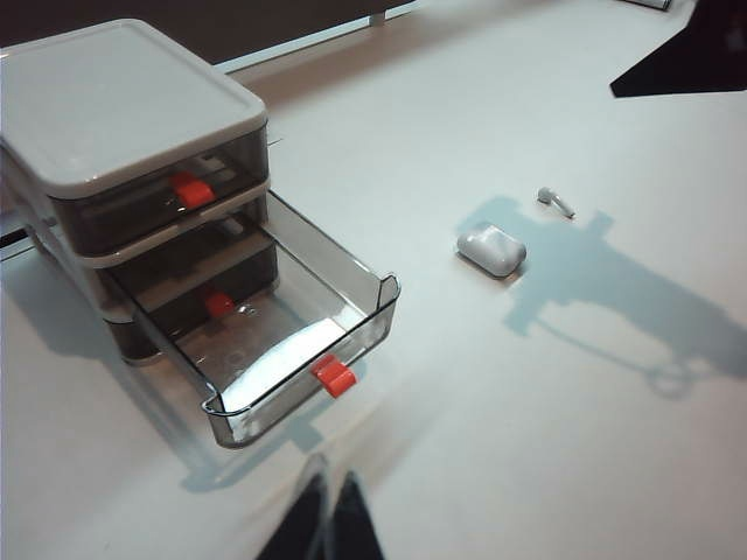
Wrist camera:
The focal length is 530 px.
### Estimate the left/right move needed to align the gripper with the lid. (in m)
Left: 0.154 meters

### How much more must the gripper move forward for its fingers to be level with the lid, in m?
About 0.259 meters

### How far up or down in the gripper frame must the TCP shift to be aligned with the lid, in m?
Up: 0.020 meters

